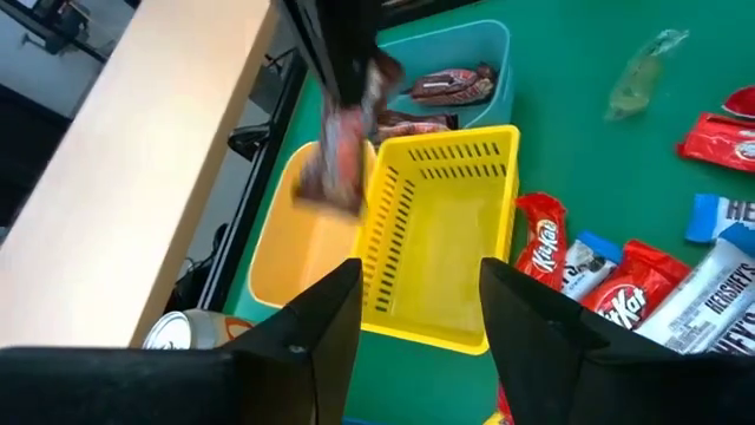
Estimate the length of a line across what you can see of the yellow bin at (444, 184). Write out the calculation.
True size: about 15.2 cm
Opposite edges: (411, 340), (458, 131)
Apparent size = sqrt((458 - 411)^2 + (340 - 131)^2) = 214 px
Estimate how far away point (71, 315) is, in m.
0.59
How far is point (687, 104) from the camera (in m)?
0.26
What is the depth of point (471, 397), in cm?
25.8
